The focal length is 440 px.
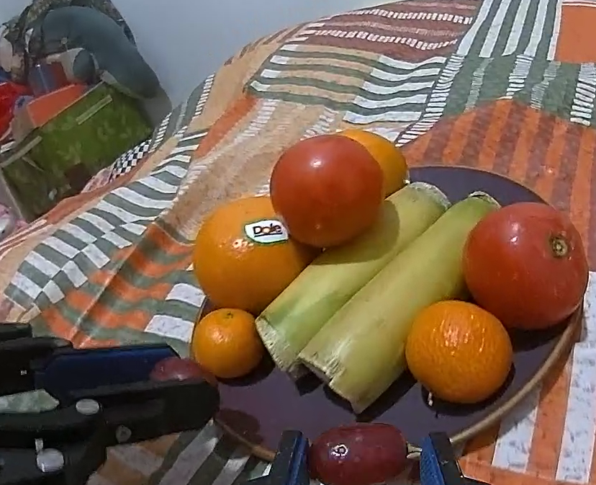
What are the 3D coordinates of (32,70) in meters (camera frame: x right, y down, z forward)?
(-1.003, -0.696, 1.374)

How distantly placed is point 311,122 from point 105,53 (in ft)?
4.39

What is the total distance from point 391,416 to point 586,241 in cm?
13.5

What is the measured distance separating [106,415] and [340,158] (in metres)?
0.13

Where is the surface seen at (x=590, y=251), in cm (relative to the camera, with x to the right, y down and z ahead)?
(14.2, -0.2, 18.6)

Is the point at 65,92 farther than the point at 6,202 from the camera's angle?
No

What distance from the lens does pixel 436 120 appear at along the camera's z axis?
1.176 feet

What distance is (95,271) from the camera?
33.6cm

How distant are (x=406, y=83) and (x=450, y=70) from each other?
4.6 cm

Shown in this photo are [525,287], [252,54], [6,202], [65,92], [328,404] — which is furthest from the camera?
[6,202]

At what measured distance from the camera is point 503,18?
447 millimetres

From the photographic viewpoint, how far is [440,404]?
14.8 cm

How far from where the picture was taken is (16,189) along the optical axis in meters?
1.49

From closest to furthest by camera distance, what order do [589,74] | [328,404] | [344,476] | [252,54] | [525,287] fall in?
1. [344,476]
2. [525,287]
3. [328,404]
4. [589,74]
5. [252,54]

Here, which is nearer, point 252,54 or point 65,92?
point 252,54

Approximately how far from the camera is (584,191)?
0.736 ft

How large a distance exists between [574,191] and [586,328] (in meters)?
0.11

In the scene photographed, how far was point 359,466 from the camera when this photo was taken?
10.3 cm

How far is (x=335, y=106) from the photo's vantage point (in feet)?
1.40

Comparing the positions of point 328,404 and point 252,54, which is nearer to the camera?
point 328,404

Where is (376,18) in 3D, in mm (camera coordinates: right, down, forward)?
(87, -290, 512)

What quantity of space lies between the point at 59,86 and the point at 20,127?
0.19 meters

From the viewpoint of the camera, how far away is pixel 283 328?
18.0 centimetres
